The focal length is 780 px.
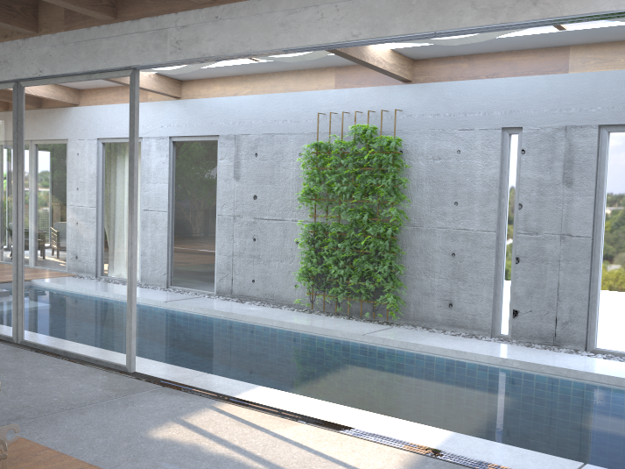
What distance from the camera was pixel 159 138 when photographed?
12660 millimetres

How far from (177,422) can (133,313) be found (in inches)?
64.2

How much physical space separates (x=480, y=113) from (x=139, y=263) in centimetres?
649

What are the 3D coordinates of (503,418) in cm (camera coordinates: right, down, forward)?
(153, 147, 625)

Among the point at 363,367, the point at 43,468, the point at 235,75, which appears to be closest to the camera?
the point at 43,468

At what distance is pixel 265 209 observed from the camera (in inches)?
447

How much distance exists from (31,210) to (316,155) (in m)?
4.10

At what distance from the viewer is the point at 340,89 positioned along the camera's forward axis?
414 inches

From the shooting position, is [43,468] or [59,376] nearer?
[43,468]

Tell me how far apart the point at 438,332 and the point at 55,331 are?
4.53 m

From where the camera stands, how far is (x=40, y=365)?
283 inches

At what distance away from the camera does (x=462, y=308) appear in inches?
376

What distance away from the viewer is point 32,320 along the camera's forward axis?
7.89 m

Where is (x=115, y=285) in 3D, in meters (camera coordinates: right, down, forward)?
(-1.82, 0.47, 7.09)

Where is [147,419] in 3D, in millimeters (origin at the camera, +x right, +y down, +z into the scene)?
(-1214, 1359, 5643)

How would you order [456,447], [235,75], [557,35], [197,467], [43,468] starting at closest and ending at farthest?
[43,468]
[197,467]
[456,447]
[557,35]
[235,75]

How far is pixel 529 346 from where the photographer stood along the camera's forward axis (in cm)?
889

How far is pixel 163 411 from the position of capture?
19.2 feet

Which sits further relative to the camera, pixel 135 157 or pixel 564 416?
pixel 135 157

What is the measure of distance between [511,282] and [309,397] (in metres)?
3.57

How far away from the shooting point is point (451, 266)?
9624 mm

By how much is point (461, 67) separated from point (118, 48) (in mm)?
4524

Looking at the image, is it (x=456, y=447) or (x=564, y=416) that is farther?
(x=564, y=416)
